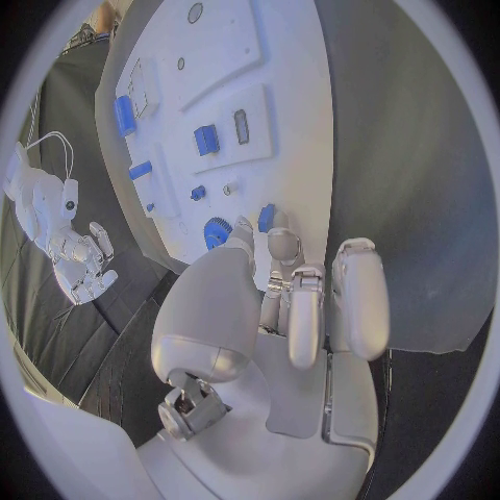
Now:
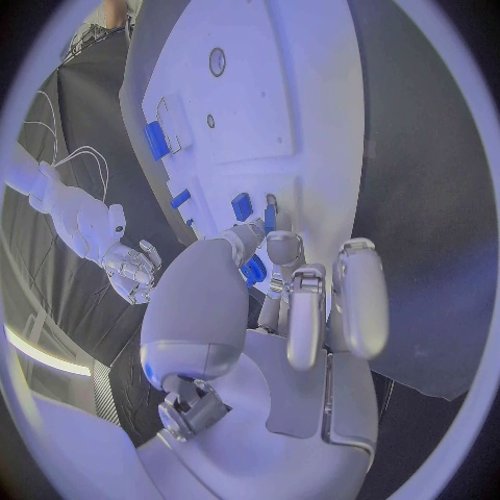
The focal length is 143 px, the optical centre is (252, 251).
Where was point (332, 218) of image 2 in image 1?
[309, 121]
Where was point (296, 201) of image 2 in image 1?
[266, 111]
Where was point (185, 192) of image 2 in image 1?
[147, 163]
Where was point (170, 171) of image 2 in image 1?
[133, 150]
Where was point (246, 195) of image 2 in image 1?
[210, 126]
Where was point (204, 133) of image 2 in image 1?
[173, 80]
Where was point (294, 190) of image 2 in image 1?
[263, 98]
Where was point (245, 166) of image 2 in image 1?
[211, 98]
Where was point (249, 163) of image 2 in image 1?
[215, 92]
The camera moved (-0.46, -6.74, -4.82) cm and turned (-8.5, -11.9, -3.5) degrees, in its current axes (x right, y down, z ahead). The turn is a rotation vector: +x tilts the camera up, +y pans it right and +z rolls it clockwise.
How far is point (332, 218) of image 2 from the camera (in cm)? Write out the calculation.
In image 1: (309, 121)
Lens distortion: too large to triangulate
Depth ≈ 11.4 cm
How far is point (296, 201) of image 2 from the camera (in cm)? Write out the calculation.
In image 1: (266, 111)
Lens distortion: too large to triangulate
Depth ≈ 12.5 cm
